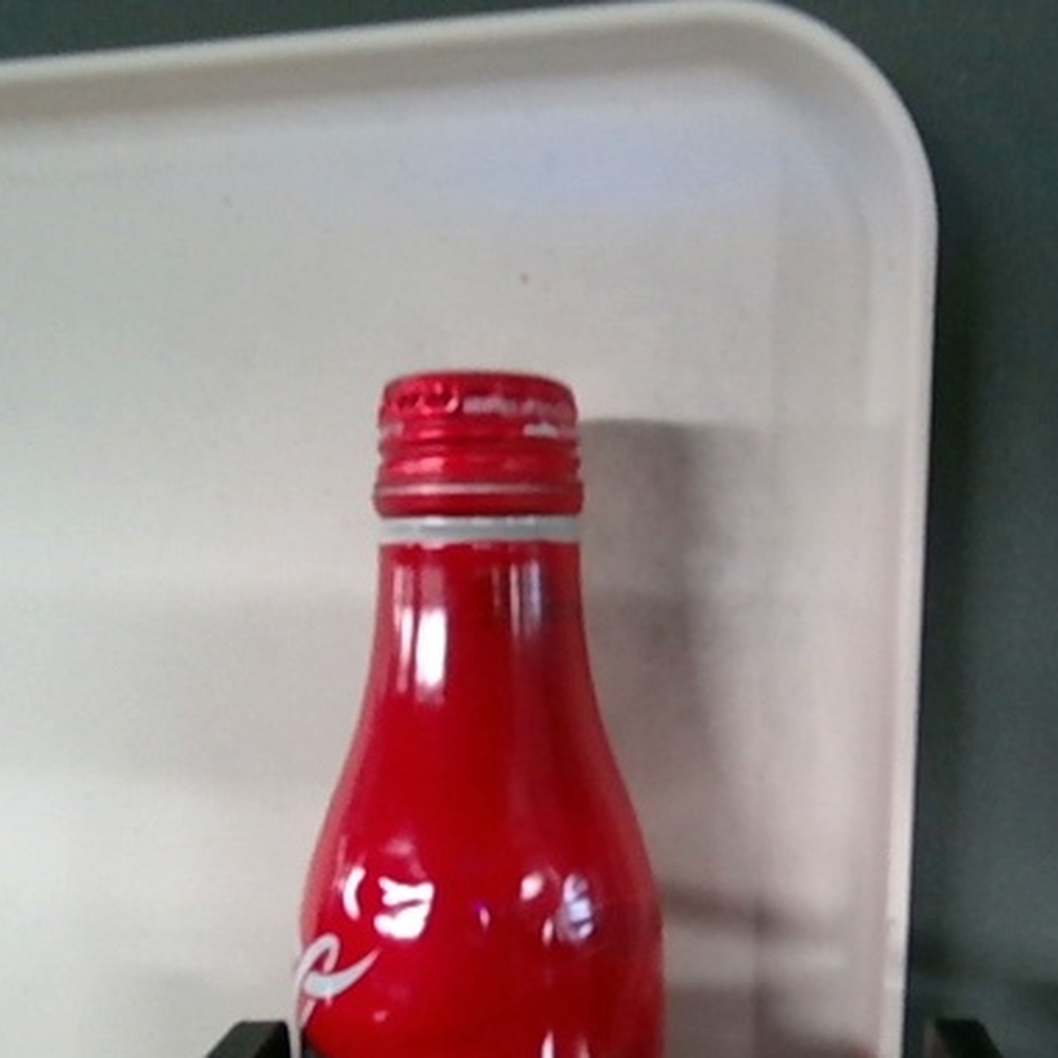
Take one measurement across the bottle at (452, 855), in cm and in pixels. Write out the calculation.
Physical size ≈ 4.3 cm
Endpoints: (316, 855), (643, 855)
Size in pixels = 643 - 316 = 327 px
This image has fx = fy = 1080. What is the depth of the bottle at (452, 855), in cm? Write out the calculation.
Distance = focal length * physical size / size in pixels = 1080 * 4.3 / 327 = 14.2 cm
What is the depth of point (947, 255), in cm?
16.6
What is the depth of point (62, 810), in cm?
20.5
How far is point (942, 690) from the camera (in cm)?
17.2
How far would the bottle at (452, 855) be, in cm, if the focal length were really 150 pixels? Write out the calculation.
Distance = focal length * physical size / size in pixels = 150 * 4.3 / 327 = 2.0 cm
